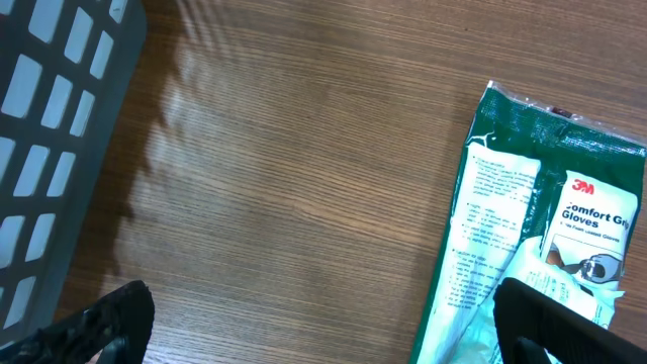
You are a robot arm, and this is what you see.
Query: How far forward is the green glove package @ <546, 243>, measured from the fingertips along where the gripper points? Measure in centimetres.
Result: around 11.7 centimetres
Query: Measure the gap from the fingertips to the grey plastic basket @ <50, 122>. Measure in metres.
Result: around 0.168 metres
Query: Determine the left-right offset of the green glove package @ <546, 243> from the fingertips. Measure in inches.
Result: 6.2 inches to the right
